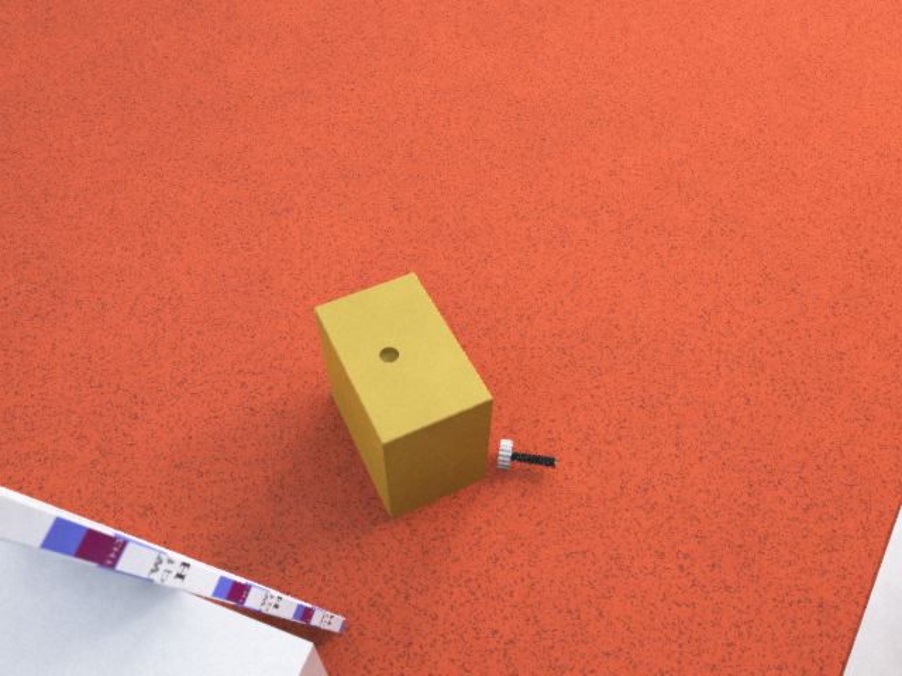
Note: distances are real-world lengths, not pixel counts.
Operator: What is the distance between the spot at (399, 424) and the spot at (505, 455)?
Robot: 7.3 cm
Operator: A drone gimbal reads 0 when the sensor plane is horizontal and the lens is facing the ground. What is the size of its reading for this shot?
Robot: 38 degrees
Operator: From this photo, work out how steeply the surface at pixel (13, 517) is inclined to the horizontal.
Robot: 90 degrees
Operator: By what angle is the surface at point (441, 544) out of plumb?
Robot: 90 degrees
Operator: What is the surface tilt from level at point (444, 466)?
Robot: 90 degrees
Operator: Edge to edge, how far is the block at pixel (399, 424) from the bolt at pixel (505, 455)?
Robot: 0.5 cm
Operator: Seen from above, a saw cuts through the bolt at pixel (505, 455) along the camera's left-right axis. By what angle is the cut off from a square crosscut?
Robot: 81 degrees
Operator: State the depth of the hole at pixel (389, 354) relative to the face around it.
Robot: 0.4 cm
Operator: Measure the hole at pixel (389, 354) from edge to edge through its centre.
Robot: 0.8 cm
